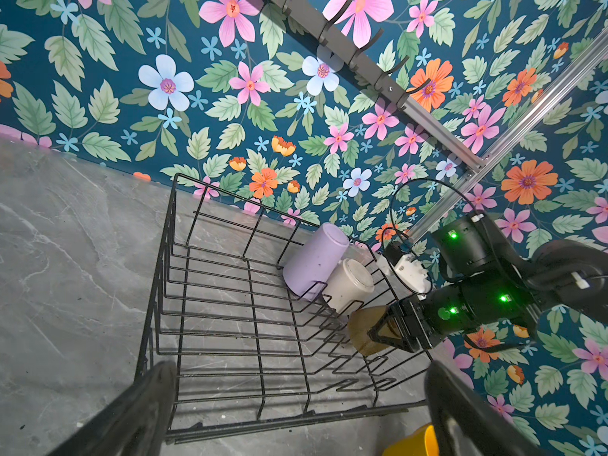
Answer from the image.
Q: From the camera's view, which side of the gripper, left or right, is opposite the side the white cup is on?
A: left
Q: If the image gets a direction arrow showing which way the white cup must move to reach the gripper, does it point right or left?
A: left
